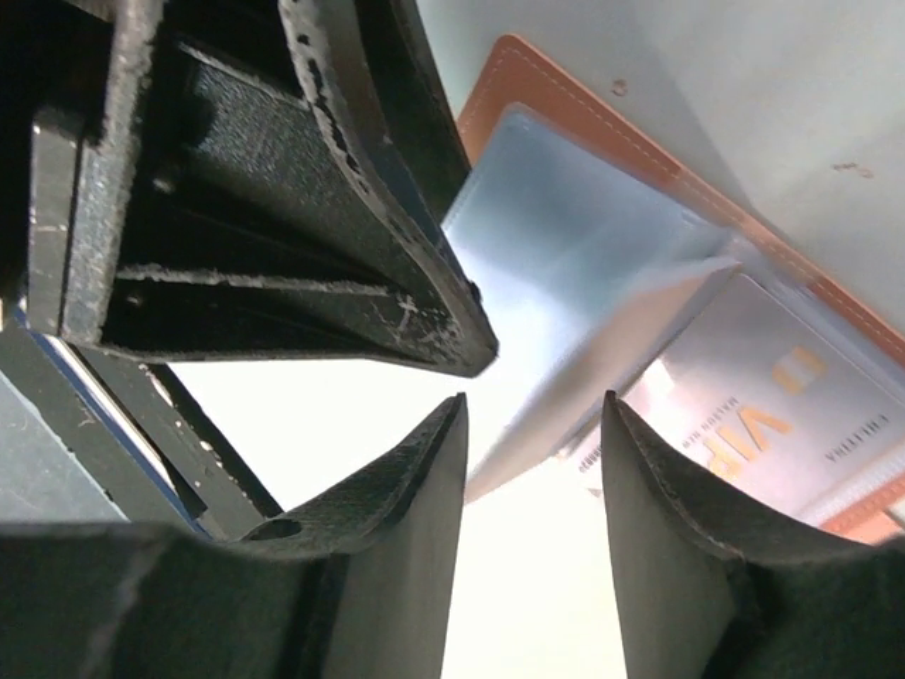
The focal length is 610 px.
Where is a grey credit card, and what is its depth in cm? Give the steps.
Pixel: (752, 395)
Endpoints: (680, 335), (849, 476)
Size in pixels = sqrt((849 - 680)**2 + (476 - 335)**2) = 220 px
Actual size ~ 6.1 cm
Depth = focal length * actual size / size in pixels = 610 * 6.1 / 220 = 16.9 cm
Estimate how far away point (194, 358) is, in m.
0.115
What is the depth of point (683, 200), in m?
0.157
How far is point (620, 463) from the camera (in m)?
0.112
